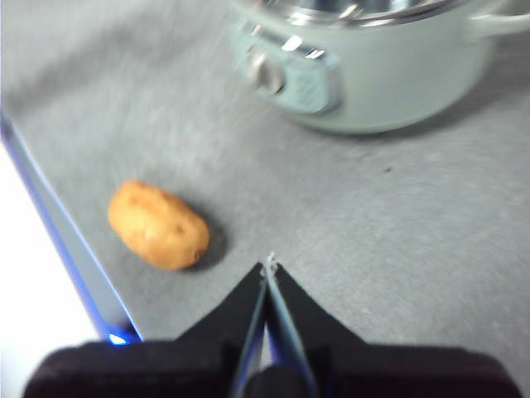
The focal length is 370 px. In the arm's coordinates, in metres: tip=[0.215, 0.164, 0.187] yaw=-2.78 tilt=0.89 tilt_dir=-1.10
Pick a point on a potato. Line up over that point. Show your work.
Potato: pixel (159, 225)
Where the gripper would land: (297, 344)
Gap right in the picture ≈ -0.106 m
Gap up in the picture ≈ 0.083 m
Picture right, in the arm's axes = (cos(yaw), sin(yaw)) = (cos(-2.78), sin(-2.78)) = (-0.935, -0.354)
Picture up, in the arm's axes = (-sin(yaw), cos(yaw)) = (0.354, -0.935)
Move = gap right × picture right + gap up × picture up = -0.106 × (-0.935, -0.354) + 0.083 × (0.354, -0.935) = (0.128, -0.040) m
New position = tip + move = (0.215, 0.164) + (0.128, -0.040) = (0.343, 0.124) m
Length of the move = √(0.128² + (-0.040)²) = 0.134 m
Already lined up (within 0.02 m)? 0.134 ≥ 0.02, so no
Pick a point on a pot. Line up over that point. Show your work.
Pot: pixel (388, 75)
Where the gripper would land: (297, 344)
Gap right in the picture ≈ 0.077 m
Gap up in the picture ≈ 0.173 m
Picture right, in the arm's axes = (cos(yaw), sin(yaw)) = (cos(-2.78), sin(-2.78)) = (-0.935, -0.354)
Picture up, in the arm's axes = (-sin(yaw), cos(yaw)) = (0.354, -0.935)
Move = gap right × picture right + gap up × picture up = 0.077 × (-0.935, -0.354) + 0.173 × (0.354, -0.935) = (-0.011, -0.189) m
New position = tip + move = (0.215, 0.164) + (-0.011, -0.189) = (0.204, -0.025) m
Length of the move = √((-0.011)² + (-0.189)²) = 0.189 m
Already lined up (within 0.02 m)? 0.189 ≥ 0.02, so no
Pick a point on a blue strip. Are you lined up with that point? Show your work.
Blue strip: pixel (57, 240)
Where the gripper would land: (297, 344)
Gap right in the picture ≈ -0.232 m
Gap up in the picture ≈ 0.099 m
Picture right, in the arm's axes = (cos(yaw), sin(yaw)) = (cos(-2.78), sin(-2.78)) = (-0.935, -0.354)
Picture up, in the arm's axes = (-sin(yaw), cos(yaw)) = (0.354, -0.935)
Move = gap right × picture right + gap up × picture up = -0.232 × (-0.935, -0.354) + 0.099 × (0.354, -0.935) = (0.252, -0.010) m
New position = tip + move = (0.215, 0.164) + (0.252, -0.010) = (0.467, 0.154) m
Length of the move = √(0.252² + (-0.010)²) = 0.252 m
Lined up (within 0.02 m)? 0.252 ≥ 0.02, so no
